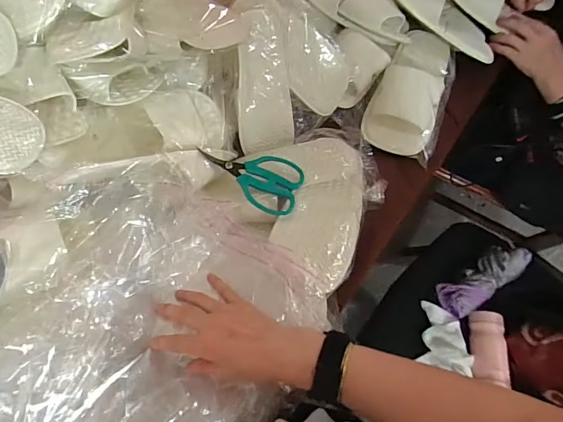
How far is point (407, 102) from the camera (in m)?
0.664
